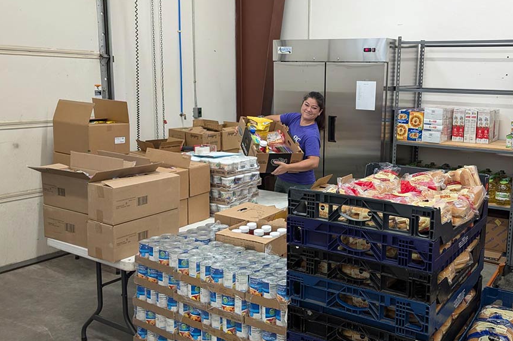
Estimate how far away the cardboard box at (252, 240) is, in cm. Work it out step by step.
Endpoints: (215, 237), (286, 237)
True span ≈ 34.1 cm
Apparent span = 286 - 215 = 71 px
Focal length ≈ 480 px
Distance = focal length * true span / apparent span = 480 * 34.1 / 71 = 230.5 cm
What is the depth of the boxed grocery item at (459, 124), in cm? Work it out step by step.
Endpoints: (459, 107), (457, 141)
True span ≈ 31.4 cm
Apparent span = sqrt((459 - 457)^2 + (141 - 107)^2) = 34 px
Distance = focal length * true span / apparent span = 480 * 31.4 / 34 = 443.3 cm
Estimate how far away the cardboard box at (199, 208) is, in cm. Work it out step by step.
Endpoints: (199, 194), (198, 221)
True span ≈ 17.2 cm
Apparent span = sqrt((199 - 198)^2 + (221 - 194)^2) = 27 px
Distance = focal length * true span / apparent span = 480 * 17.2 / 27 = 305.8 cm
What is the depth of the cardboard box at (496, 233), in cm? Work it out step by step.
Endpoints: (497, 217), (494, 251)
True span ≈ 31.0 cm
Apparent span = sqrt((497 - 494)^2 + (251 - 217)^2) = 34 px
Distance = focal length * true span / apparent span = 480 * 31.0 / 34 = 437.6 cm
